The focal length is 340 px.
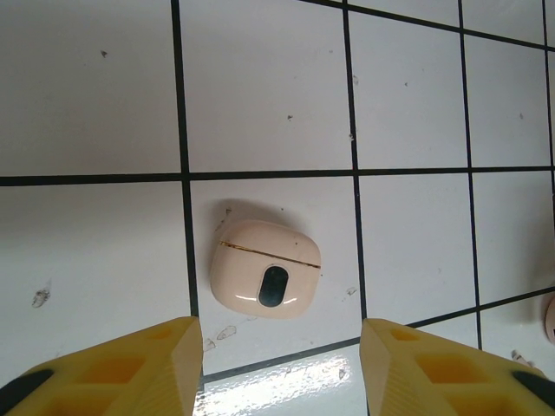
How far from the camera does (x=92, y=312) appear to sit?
0.150 metres

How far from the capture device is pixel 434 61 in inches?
9.15

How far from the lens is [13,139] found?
0.457 feet

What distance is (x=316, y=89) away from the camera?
0.641ft

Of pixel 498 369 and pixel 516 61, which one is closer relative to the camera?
pixel 498 369

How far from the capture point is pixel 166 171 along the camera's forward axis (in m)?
0.163

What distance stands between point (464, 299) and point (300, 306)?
14.3 cm

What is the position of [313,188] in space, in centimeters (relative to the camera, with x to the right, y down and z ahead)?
(2.1, -1.2, 19.4)

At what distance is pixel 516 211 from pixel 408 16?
0.552 feet

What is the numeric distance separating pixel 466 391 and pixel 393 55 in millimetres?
209

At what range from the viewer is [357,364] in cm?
20.4

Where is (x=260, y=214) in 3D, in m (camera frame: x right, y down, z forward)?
(-0.008, 0.002, 0.181)

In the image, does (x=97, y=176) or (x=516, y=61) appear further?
(x=516, y=61)

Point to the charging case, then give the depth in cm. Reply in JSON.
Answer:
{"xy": [266, 279], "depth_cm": 15.7}

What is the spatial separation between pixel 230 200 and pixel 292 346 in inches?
3.41

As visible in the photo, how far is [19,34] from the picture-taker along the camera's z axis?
140mm

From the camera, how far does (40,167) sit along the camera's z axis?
14.3cm

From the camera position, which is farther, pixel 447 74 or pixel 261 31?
pixel 447 74
